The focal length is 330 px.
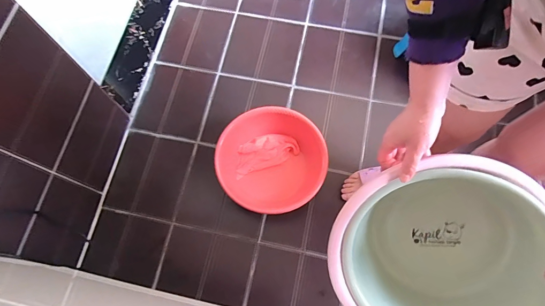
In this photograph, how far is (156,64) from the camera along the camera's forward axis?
4.327ft

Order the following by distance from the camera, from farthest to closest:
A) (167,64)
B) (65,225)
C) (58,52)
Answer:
(167,64)
(65,225)
(58,52)

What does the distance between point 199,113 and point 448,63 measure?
3.329 feet

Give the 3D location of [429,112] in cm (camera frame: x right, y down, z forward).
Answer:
(20.4, -5.3, 42.9)

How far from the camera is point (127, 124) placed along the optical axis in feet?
4.01

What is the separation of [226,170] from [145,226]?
0.34 m

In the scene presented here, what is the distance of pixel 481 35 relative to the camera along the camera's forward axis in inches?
15.49

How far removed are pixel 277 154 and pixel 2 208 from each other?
77.5 cm

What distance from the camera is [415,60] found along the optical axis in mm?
409

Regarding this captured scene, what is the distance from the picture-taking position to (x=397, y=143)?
46.8cm

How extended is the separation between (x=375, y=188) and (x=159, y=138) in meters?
0.91

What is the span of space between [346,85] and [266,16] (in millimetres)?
444

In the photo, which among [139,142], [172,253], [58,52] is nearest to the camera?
[58,52]

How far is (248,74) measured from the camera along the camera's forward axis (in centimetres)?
132.3

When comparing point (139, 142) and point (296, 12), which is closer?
point (139, 142)

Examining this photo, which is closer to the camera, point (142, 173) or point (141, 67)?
point (142, 173)

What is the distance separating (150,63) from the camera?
51.74 inches

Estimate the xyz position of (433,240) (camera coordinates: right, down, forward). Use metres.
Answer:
(0.302, 0.164, 0.614)

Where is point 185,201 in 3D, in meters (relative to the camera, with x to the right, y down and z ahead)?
(-0.303, 0.171, 1.139)

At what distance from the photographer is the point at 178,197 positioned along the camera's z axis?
1168 mm

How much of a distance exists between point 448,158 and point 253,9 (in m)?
1.13

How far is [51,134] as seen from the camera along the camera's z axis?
848 mm

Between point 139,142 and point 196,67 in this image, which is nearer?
point 139,142
